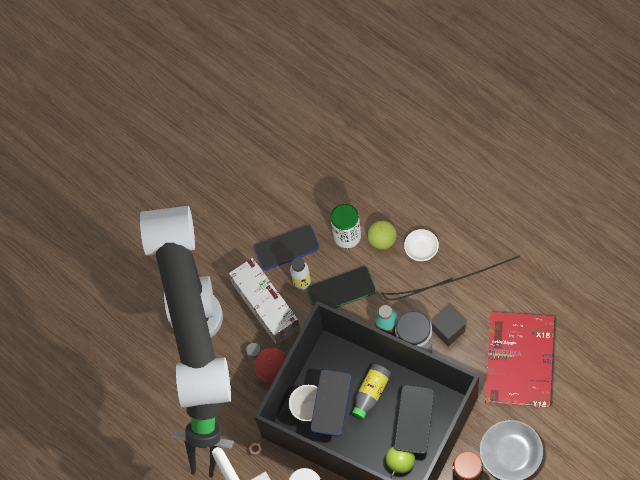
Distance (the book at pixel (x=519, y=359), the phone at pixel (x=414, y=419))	0.29 m
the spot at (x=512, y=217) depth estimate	4.02 m
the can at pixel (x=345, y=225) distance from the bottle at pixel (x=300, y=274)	0.15 m
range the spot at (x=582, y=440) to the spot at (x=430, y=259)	0.55 m
